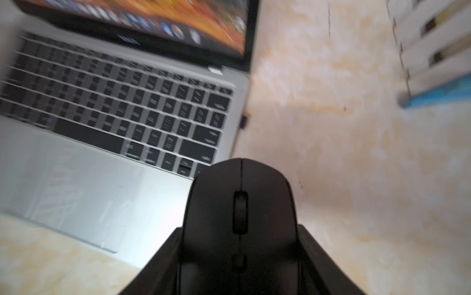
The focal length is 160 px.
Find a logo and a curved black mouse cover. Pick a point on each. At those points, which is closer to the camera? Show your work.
Logo: at (125, 38), depth ≈ 19.5 cm
Curved black mouse cover: at (238, 251), depth ≈ 6.9 cm
Compare the depths: 6.9 < 19.5
Closer to the camera: curved black mouse cover
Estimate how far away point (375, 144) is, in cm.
18.0
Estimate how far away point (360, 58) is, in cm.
19.2
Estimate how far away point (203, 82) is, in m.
0.19
